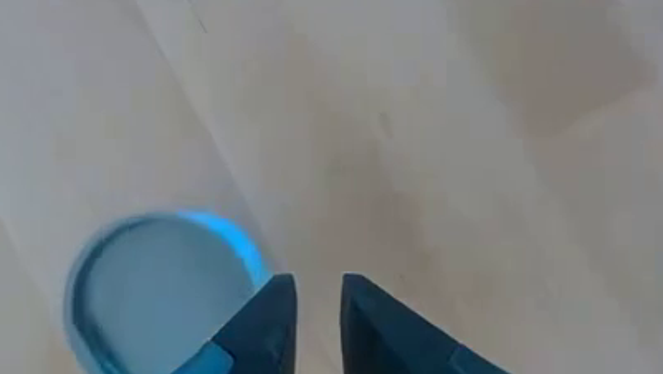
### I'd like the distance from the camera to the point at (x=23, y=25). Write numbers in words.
Twenty centimetres

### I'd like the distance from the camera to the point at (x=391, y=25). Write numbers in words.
Twenty centimetres

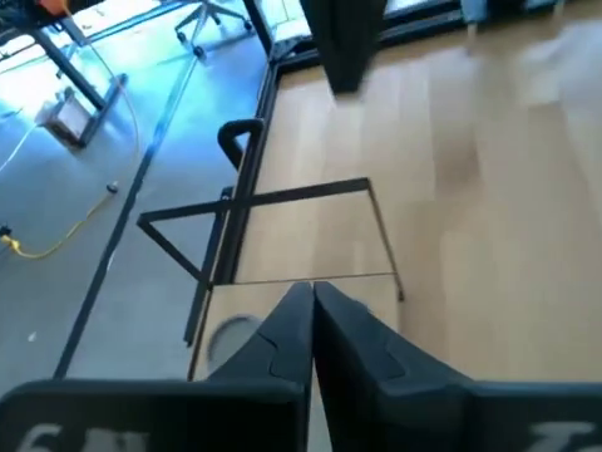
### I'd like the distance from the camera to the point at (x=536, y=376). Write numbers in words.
Thirty-four centimetres

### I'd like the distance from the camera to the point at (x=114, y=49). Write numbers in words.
Three hundred thirty-two centimetres

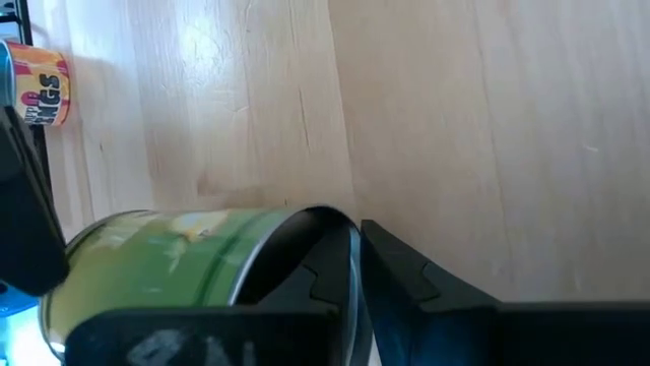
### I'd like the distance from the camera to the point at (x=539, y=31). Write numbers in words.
Eight centimetres

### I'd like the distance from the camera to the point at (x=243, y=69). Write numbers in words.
Fifteen centimetres

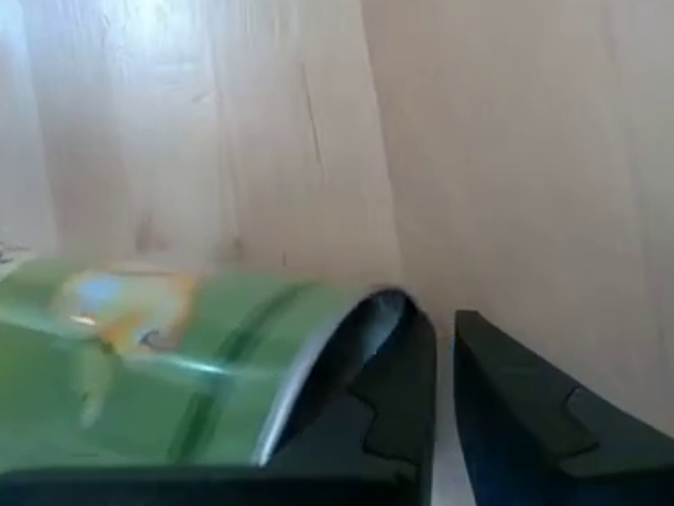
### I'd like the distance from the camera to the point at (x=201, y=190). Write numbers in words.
Fifteen centimetres

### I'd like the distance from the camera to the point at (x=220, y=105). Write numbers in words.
Fifteen centimetres

